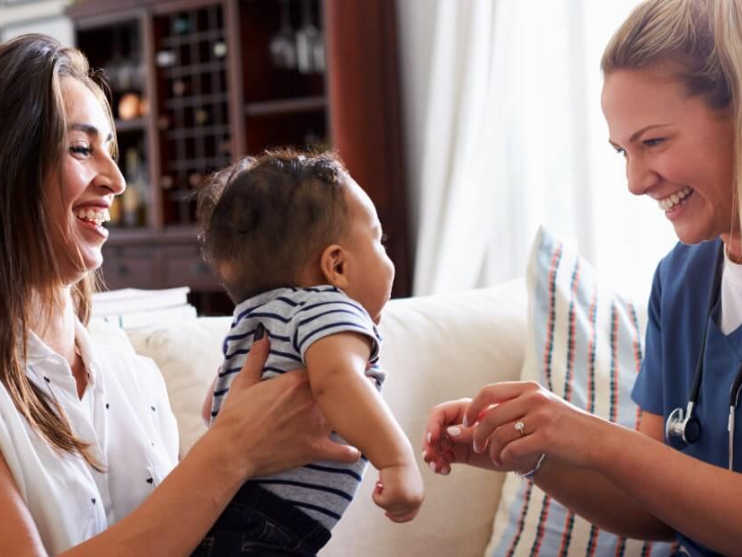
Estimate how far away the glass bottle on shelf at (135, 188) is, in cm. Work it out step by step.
Edge pixels: (137, 148), (131, 227)
True size ≈ 35.0 cm
Apparent size = √((137 − 131)² + (227 − 148)²) = 79 px
Focal length ≈ 1010 px
Distance from the camera = focal length × true size ÷ apparent size = 1010 × 35.0 ÷ 79 = 447.5 cm
